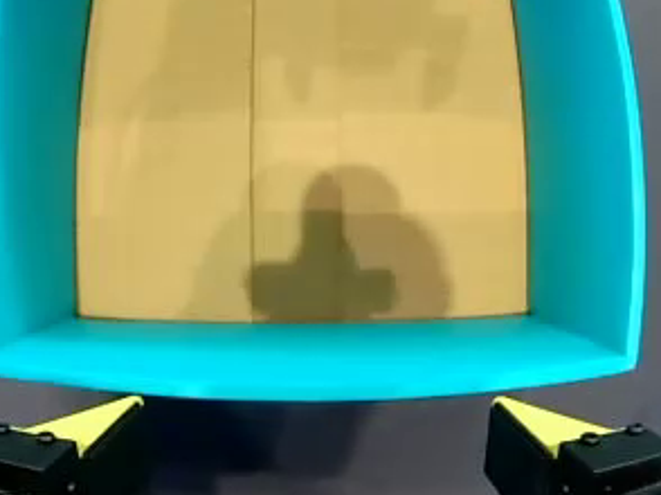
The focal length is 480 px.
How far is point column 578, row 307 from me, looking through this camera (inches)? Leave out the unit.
10.8

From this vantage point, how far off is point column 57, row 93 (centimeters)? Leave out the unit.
29.9

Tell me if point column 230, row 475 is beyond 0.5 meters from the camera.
no

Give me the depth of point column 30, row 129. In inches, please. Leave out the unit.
10.6

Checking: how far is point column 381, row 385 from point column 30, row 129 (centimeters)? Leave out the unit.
27.4

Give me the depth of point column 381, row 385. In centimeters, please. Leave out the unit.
21.4

